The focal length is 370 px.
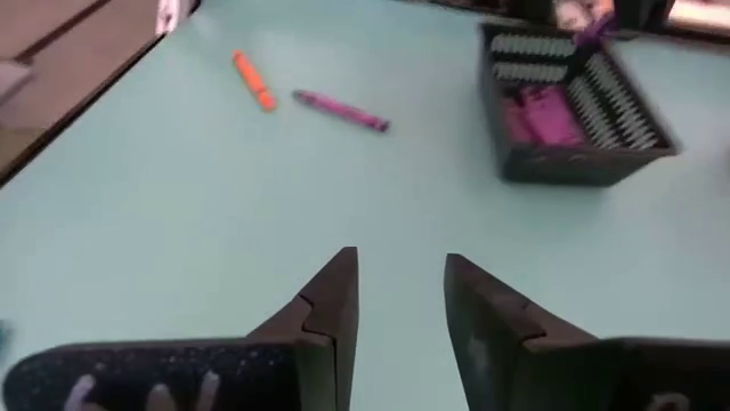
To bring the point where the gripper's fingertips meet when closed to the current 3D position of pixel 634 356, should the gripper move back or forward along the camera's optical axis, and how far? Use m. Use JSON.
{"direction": "back", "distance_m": 0.069}

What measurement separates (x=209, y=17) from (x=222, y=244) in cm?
29.0

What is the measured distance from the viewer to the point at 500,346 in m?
0.070

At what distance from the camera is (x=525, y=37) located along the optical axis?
0.321 meters

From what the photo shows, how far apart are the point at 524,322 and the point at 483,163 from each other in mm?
242

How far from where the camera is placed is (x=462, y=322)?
0.288 feet

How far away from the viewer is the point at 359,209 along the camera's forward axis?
0.850 feet

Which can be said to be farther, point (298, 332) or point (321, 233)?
point (321, 233)

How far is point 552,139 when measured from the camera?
29.5 centimetres

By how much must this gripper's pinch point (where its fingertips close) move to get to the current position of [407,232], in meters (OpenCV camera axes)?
(0.015, -0.002, 0.141)

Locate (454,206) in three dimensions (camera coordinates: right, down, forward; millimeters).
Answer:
(61, -1, 266)

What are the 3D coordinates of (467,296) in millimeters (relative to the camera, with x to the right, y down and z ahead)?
(22, 20, 84)

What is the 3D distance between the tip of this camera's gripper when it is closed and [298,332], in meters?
0.053

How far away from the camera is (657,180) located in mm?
294

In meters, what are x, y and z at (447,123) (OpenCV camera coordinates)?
(0.068, -0.072, 0.318)

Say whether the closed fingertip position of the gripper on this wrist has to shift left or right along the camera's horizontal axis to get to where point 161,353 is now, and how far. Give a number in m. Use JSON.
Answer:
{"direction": "left", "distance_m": 0.031}

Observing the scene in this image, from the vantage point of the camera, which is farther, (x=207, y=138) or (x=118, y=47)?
(x=118, y=47)

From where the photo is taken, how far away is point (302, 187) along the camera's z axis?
268 mm

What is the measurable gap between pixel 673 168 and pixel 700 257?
87mm

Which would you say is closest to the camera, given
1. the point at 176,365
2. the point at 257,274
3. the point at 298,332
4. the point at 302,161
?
the point at 176,365

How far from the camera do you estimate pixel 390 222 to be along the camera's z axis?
0.255m

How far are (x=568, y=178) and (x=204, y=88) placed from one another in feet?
1.022

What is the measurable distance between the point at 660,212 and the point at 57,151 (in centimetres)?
45.5

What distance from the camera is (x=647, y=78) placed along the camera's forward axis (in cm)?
37.9

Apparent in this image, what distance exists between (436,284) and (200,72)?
0.939 ft

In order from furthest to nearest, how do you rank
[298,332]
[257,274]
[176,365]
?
[257,274] → [298,332] → [176,365]
